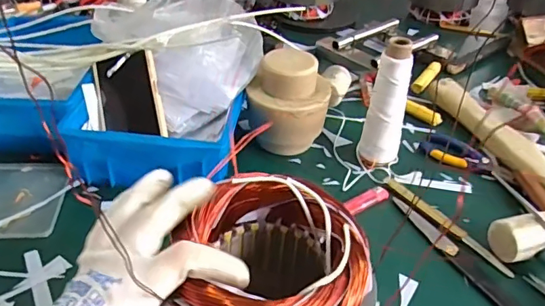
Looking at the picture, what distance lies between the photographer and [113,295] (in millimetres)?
278

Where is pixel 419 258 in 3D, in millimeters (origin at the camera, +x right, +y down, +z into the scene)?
(163, 116, 547)

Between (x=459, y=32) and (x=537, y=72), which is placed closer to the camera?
(x=537, y=72)

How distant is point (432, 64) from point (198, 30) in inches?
18.68

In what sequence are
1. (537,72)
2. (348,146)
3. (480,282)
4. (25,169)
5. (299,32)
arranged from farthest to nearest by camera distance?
(299,32) > (537,72) > (348,146) > (25,169) > (480,282)

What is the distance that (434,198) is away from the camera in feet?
2.105

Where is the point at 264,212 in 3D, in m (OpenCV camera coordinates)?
(-0.006, 0.047, 0.387)

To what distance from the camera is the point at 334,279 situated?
30.2 centimetres

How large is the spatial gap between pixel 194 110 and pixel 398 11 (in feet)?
3.021

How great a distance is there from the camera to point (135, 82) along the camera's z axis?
2.013ft

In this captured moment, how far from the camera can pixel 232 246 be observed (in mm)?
378

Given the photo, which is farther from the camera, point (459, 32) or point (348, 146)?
point (459, 32)

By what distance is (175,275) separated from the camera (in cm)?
28.5

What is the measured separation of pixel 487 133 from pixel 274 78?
1.075 ft

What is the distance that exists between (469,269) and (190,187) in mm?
355

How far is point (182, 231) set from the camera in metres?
0.329

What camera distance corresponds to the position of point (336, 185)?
63.9cm

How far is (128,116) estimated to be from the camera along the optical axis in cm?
61.7

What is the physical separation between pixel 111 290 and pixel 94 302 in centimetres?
1.1

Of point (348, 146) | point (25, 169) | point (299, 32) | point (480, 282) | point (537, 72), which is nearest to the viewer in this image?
point (480, 282)

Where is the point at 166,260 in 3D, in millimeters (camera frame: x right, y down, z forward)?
(-61, 62, 286)

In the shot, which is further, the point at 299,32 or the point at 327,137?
the point at 299,32

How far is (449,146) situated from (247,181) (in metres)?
0.447
